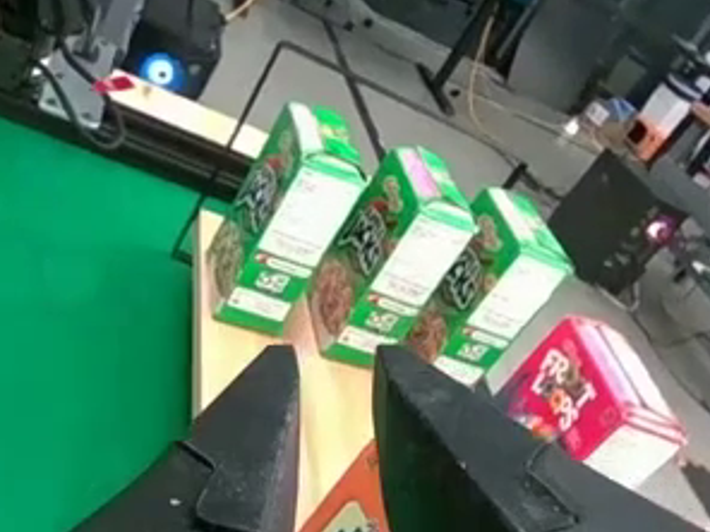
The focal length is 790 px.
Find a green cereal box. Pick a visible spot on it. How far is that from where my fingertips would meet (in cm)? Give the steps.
Where the fingertips would meet: pixel (355, 388), depth ~ 10.9 cm
Green cereal box: pixel (301, 188), depth ~ 41.7 cm
Ahead = object depth - fingertip depth = 41.7 - 10.9 = 30.8 cm
Right of the fingertips ~ 0.1 cm
Down from the fingertips ~ -5.4 cm
Total distance = sqrt(ahead**2 + right**2 + down**2) = sqrt(30.8**2 + 0.1**2 + (-5.4)**2) = 31.3 cm
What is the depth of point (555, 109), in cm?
498.8
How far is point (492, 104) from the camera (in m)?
4.832
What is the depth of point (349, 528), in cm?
25.8
